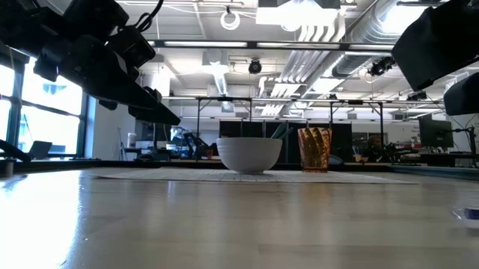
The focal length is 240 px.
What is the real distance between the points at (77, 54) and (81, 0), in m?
0.148
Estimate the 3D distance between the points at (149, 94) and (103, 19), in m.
0.164
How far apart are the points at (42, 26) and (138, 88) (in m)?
0.206
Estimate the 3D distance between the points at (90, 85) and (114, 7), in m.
0.160
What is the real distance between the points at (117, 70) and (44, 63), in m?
0.158
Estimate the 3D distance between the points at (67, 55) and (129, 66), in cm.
11.1
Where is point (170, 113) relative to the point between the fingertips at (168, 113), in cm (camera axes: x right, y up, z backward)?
-1.0, 0.3, -4.3
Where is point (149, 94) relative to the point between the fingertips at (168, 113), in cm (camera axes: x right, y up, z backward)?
-1.1, 1.9, 4.3
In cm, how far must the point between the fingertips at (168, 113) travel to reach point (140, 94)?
5.3
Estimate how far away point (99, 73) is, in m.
0.280
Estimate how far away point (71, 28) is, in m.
0.357
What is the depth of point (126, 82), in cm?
29.3
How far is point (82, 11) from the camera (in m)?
0.346
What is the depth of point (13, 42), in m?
0.349
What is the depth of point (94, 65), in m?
0.278
